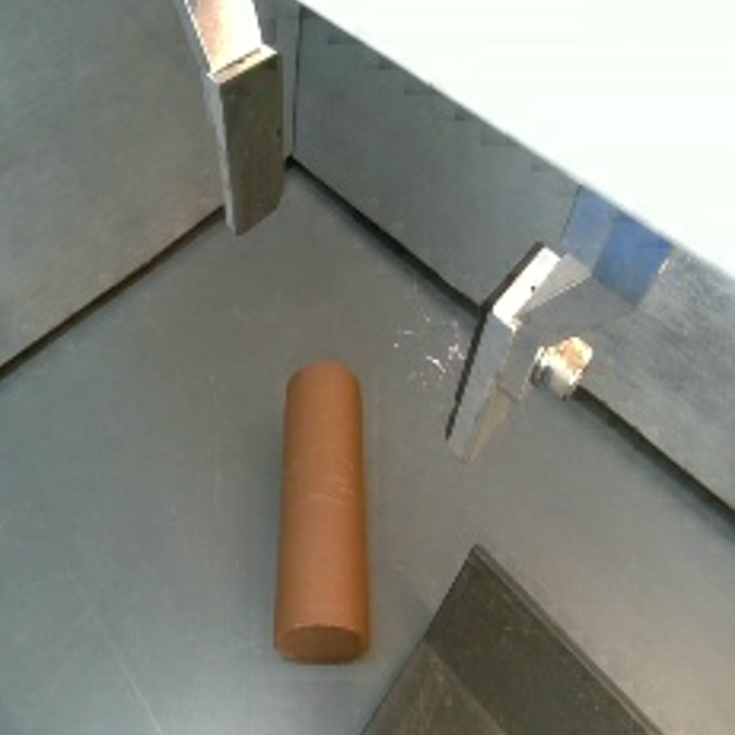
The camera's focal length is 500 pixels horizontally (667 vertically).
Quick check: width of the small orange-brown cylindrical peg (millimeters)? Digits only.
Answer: 37
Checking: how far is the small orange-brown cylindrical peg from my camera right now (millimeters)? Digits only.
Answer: 212
